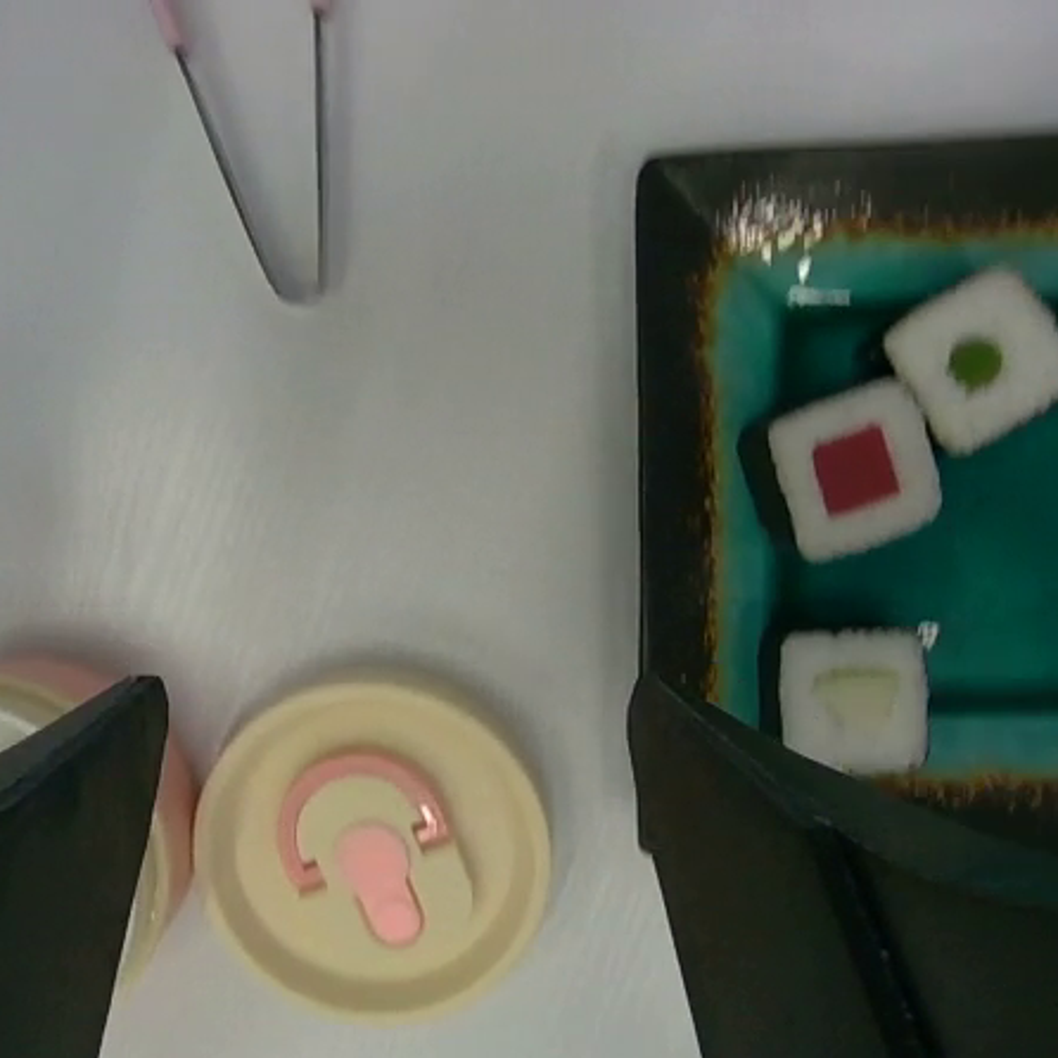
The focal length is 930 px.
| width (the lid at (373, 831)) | 4 in |
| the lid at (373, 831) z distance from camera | 12 in |
